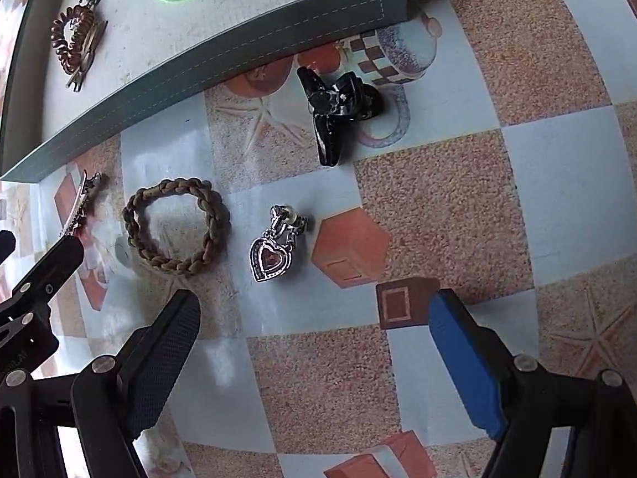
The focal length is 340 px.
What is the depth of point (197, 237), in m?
0.156
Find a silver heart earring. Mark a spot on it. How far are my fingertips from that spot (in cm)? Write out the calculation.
Where the fingertips would meet: at (315, 298), depth ~ 12.9 cm
Silver heart earring: at (271, 250), depth ~ 14.0 cm
Forward = object depth - fingertip depth = 14.0 - 12.9 = 1.1 cm
Right of the fingertips ~ -1.8 cm
Down from the fingertips ~ -1.8 cm
Distance = sqrt(forward**2 + right**2 + down**2) = sqrt(1.1**2 + (-1.8)**2 + (-1.8)**2) = 2.8 cm
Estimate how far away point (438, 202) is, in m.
0.127
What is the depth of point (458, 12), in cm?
12.6
